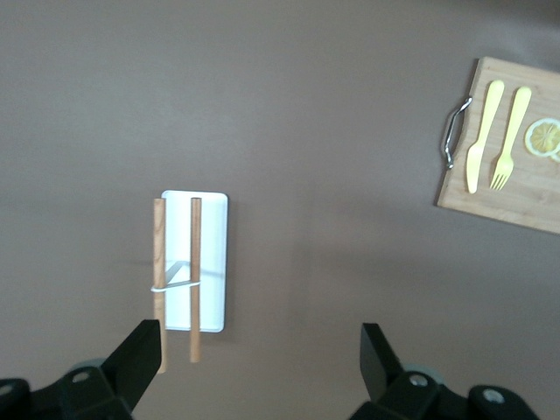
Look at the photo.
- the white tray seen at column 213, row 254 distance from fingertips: 16.4 in
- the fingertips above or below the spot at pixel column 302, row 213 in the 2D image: below
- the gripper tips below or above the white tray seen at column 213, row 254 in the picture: below
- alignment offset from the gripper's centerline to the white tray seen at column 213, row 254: 4.2 in to the left, 1.6 in down
